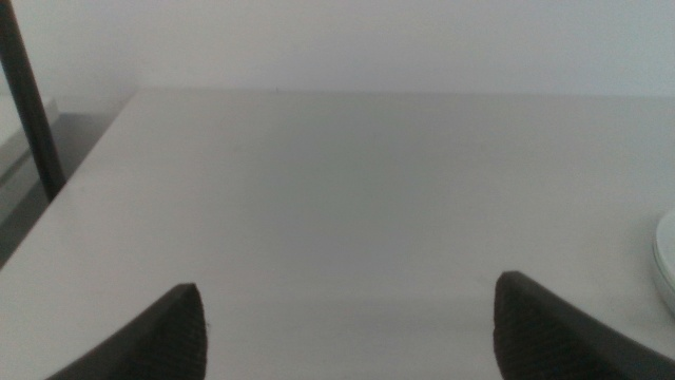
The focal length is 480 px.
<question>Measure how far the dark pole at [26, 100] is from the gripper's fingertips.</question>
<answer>The separation between the fingertips and the dark pole at [26, 100] measures 40.9 cm.</answer>
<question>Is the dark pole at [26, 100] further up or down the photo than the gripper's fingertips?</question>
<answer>The dark pole at [26, 100] is further up in the photo.</answer>
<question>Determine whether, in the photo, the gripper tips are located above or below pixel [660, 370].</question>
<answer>In the photo, the gripper tips are above pixel [660, 370].</answer>
